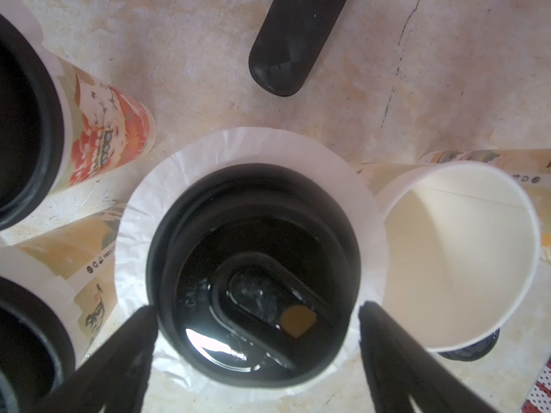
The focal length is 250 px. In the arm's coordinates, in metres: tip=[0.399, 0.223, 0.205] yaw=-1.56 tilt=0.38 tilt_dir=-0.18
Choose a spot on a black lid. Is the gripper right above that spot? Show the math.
Black lid: at (253, 269)
Where the gripper would land: (256, 327)
Gap right in the picture ≈ -0.002 m
Gap up in the picture ≈ 0.022 m
Picture right, in the arm's axes = (cos(yaw), sin(yaw)) = (cos(-1.56), sin(-1.56)) = (0.011, -1.000)
Picture up, in the arm's axes = (-sin(yaw), cos(yaw)) = (1.000, 0.011)
Move = gap right * picture right + gap up * picture up = -0.002 * (0.011, -1.000) + 0.022 * (1.000, 0.011) = (0.022, 0.002) m
Target = tip + move = (0.399, 0.223) + (0.022, 0.002) = (0.421, 0.225) m
Length of the move = sqrt(0.022^2 + 0.002^2) = 0.022 m
Lined up (within 0.02 m)? 0.022 >= 0.02, so no
